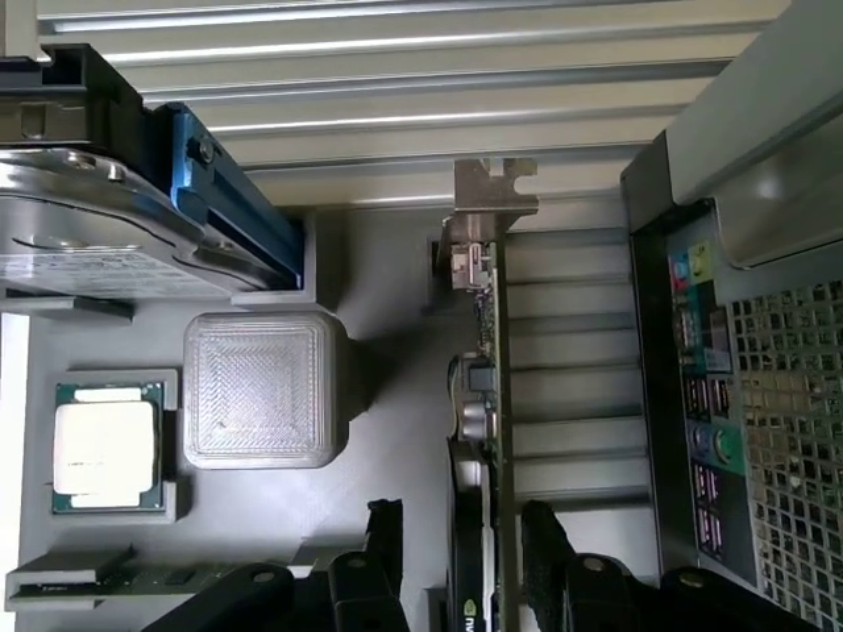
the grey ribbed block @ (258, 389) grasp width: 3 centimetres.
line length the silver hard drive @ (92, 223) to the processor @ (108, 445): 14 centimetres.
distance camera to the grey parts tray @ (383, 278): 24 centimetres.
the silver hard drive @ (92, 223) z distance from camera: 11 centimetres.
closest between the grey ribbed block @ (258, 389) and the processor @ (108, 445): The grey ribbed block.
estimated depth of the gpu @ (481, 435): 16 centimetres.
